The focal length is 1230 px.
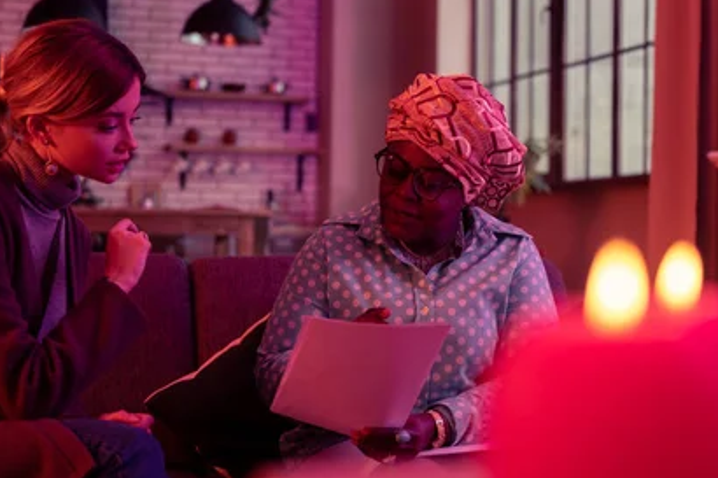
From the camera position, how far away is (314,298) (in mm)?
2022

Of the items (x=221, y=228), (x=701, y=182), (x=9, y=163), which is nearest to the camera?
(x=9, y=163)

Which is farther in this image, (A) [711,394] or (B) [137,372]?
(B) [137,372]

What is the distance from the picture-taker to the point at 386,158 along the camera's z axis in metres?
2.08

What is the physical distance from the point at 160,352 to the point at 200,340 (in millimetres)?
76

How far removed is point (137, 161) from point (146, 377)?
6.38 meters

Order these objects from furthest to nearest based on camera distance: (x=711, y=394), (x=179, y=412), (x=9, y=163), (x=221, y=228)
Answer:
(x=221, y=228) > (x=179, y=412) > (x=9, y=163) > (x=711, y=394)

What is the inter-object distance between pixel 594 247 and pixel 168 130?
3682 mm

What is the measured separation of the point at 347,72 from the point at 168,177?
1439 millimetres

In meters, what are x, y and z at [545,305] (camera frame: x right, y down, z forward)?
(0.32, 0.12, 2.12)

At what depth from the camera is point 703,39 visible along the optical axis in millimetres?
4381

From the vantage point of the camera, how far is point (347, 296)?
6.63 ft

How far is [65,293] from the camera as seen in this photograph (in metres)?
1.84

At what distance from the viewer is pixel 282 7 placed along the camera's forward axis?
8.76 metres

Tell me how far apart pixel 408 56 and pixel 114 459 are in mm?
6754

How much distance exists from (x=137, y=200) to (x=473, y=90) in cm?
632

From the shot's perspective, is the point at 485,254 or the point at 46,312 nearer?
the point at 46,312

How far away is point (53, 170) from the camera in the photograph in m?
1.73

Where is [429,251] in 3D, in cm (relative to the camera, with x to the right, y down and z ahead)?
(12, 2, 209)

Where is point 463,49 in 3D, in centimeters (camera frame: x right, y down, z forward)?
(64, -117, 756)

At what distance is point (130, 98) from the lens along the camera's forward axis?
177cm

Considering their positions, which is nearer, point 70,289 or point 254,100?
point 70,289

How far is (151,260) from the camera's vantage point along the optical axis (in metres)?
2.31
